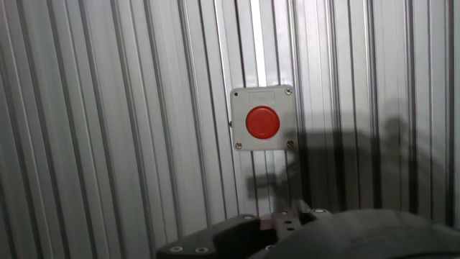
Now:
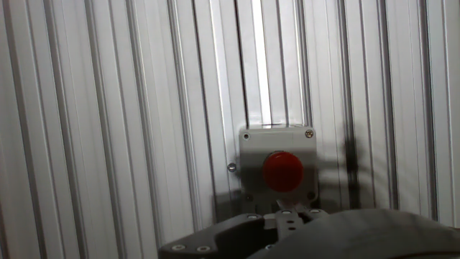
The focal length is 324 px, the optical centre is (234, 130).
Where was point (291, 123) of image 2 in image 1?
[282, 84]
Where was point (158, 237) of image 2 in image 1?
[173, 179]
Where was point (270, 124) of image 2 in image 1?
[264, 85]
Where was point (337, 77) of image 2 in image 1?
[324, 41]
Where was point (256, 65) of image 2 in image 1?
[251, 33]
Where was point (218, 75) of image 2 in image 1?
[219, 43]
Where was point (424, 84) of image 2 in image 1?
[407, 46]
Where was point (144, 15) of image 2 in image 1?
out of view
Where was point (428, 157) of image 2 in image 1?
[409, 114]
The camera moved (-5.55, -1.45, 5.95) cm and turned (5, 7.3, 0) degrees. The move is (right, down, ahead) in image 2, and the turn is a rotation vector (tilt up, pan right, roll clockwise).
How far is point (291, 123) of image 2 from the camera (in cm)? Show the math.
In image 1: (282, 84)
Lens distortion: small
Corrected for the turn = (282, 84) rotated by (-5, -7.3, 0) degrees = (240, 113)
Parallax in x = 240 - 291 = -51 px
Pixels from centre = 240 - 234 = 6 px
Depth = (focal length * move right - pixels from centre * move ahead) / parallax = (324 * (-5.55) - 6 * 5.95) / (-51) = (-1798.2 - 35.7) / (-51) = -1833.9 / (-51) = 36.0 cm
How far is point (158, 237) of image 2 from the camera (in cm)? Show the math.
In image 1: (173, 179)
Lens distortion: small
Corrected for the turn = (173, 179) rotated by (-5, -7.3, 0) degrees = (127, 211)
Parallax in x = 127 - 158 = -31 px
Pixels from centre = 127 - 234 = -107 px
Depth = (focal length * move right - pixels from centre * move ahead) / parallax = (324 * (-5.55) - (-107) * 5.95) / (-31) = (-1798.2 - (-636.65)) / (-31) = -1161.55 / (-31) = 37.5 cm
